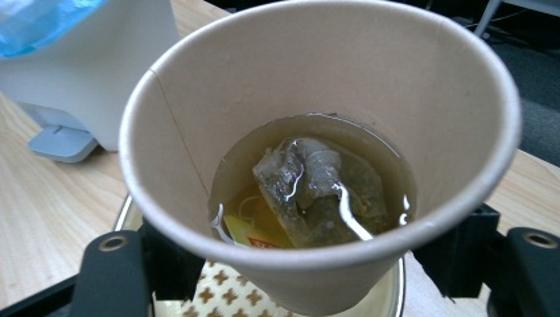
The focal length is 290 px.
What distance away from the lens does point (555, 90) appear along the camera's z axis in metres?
1.377

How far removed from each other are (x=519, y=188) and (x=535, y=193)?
1.5cm

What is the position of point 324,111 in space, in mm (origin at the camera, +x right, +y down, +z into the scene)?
(18, -19, 118)

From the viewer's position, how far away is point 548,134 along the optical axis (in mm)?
1215

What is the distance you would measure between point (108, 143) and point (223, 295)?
259mm

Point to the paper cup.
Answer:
(317, 139)

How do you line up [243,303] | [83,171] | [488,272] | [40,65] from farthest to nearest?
[83,171], [40,65], [243,303], [488,272]

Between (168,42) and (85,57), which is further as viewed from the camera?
(168,42)

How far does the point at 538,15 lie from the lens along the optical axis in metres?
1.514

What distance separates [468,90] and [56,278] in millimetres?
333

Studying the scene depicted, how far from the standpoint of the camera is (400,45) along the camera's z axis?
0.082 m

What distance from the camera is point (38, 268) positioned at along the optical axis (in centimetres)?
26.1

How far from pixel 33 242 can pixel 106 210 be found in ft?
0.222

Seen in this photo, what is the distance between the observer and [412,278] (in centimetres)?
24.9

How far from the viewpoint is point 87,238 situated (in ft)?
0.912

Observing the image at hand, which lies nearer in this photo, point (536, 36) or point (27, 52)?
point (27, 52)

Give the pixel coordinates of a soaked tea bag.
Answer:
[317,189]

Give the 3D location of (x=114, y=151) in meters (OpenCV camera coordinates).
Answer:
(-0.198, -0.008, 0.342)

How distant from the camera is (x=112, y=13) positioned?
0.810ft
